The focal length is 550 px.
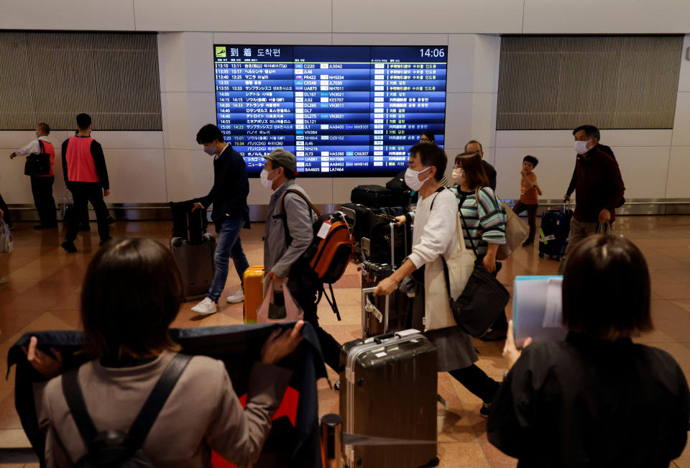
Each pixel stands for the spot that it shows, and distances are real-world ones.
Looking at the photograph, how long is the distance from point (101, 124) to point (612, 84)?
9849 millimetres

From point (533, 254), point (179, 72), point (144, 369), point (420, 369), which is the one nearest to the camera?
point (144, 369)

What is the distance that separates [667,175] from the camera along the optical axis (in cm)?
1120

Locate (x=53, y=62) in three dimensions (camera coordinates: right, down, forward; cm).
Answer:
(-536, -316, 1015)

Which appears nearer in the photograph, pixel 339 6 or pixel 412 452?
pixel 412 452

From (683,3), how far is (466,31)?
4.17m

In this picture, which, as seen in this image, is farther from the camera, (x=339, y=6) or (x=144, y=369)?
(x=339, y=6)

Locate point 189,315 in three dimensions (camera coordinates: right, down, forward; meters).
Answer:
(-1.65, 0.86, 5.84)

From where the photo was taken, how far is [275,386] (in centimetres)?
164

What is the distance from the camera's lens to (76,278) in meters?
7.00

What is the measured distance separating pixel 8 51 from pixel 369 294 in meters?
9.33

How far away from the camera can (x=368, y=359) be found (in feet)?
9.50

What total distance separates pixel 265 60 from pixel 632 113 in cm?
721

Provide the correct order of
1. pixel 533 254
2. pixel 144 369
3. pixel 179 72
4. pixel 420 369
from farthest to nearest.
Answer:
pixel 179 72, pixel 533 254, pixel 420 369, pixel 144 369

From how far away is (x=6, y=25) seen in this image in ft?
32.0

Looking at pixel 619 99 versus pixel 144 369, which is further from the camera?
pixel 619 99

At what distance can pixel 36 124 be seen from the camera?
33.9 ft

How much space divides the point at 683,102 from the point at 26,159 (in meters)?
12.7

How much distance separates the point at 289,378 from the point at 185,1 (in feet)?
30.9

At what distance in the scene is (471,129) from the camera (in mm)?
10438

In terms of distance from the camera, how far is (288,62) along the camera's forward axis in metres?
9.84

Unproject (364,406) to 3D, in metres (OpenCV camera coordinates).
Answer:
(0.10, 0.91, 2.92)

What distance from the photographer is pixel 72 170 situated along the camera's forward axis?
28.7 ft
